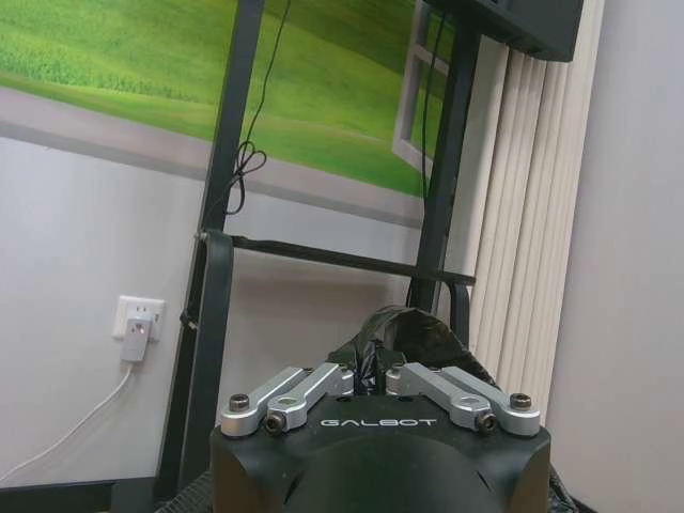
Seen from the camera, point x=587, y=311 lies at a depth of 116 centimetres.
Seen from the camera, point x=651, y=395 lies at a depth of 100 centimetres.
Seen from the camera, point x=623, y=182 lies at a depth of 112 centimetres.
